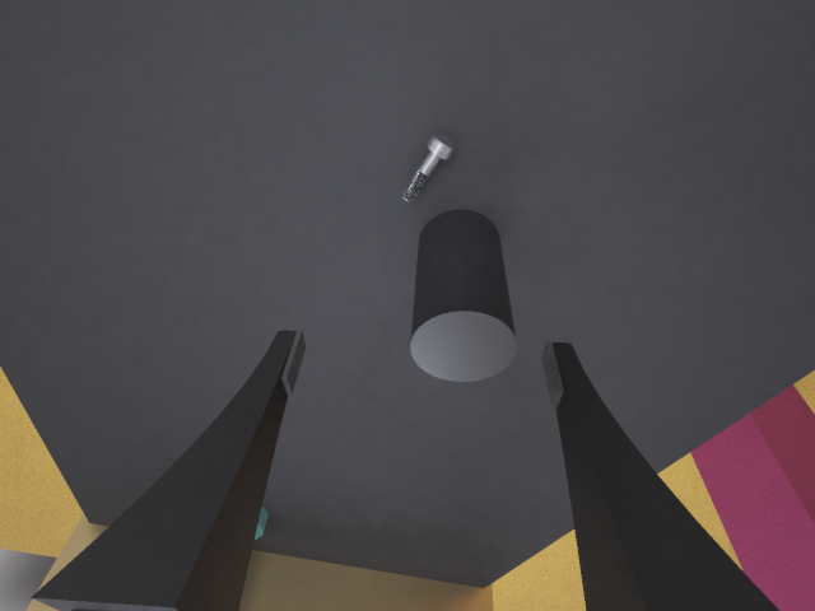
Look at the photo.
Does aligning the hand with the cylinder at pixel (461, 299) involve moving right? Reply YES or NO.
YES
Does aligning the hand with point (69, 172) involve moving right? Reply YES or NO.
NO
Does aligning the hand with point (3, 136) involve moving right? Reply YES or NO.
NO
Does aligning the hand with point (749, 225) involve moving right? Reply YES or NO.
YES
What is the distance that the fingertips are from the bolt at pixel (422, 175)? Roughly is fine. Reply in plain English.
Measured from the fingertips, the bolt at pixel (422, 175) is 4 in away.
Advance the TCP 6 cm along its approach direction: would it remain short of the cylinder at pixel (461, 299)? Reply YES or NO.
NO
